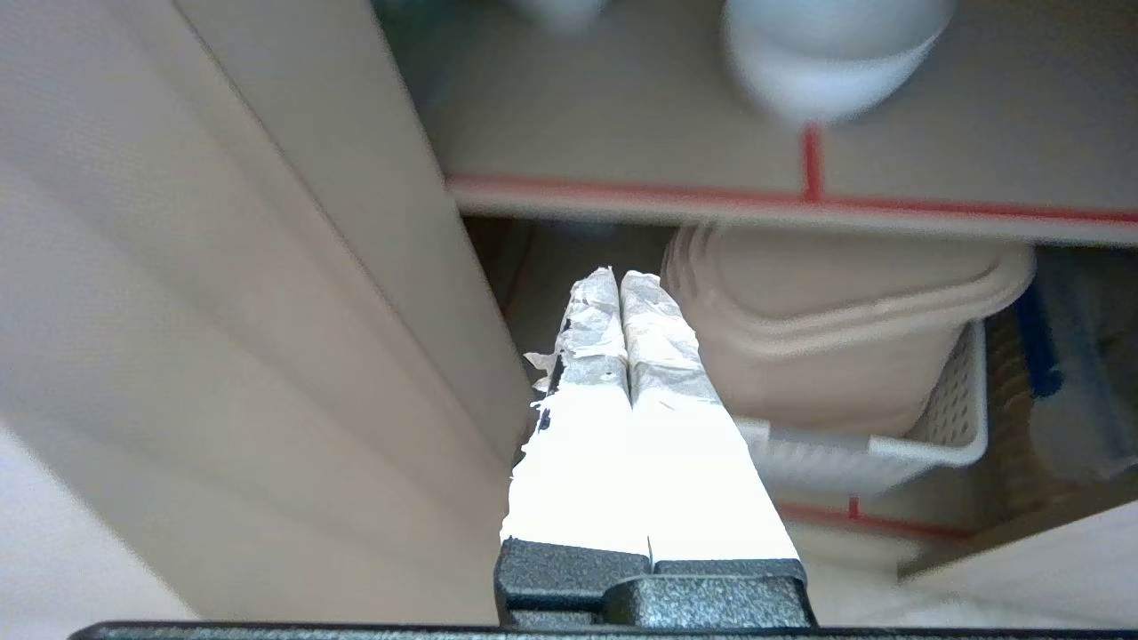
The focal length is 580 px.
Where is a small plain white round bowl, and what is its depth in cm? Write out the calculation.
Location: (812, 81)
Endpoints: (728, 62), (920, 62)
Span in pixels = 920 - 728 = 192 px
Real span ~ 9.9 cm
Depth = focal length * real span / span in pixels = 580 * 9.9 / 192 = 29.9 cm
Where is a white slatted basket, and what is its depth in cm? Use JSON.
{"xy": [859, 465], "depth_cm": 53.6}
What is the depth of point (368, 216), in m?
0.29
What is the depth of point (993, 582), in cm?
53.1
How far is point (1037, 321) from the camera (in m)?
0.51
